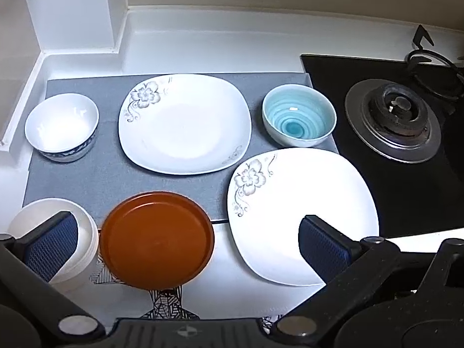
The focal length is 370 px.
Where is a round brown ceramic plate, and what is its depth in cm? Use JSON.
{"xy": [157, 237], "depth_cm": 47.5}
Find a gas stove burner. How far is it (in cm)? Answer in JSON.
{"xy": [392, 119], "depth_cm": 57.0}
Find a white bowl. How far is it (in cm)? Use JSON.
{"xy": [61, 128], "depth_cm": 53.7}
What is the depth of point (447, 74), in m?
0.700
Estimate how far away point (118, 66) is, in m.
0.684
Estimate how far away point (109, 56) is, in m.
0.666
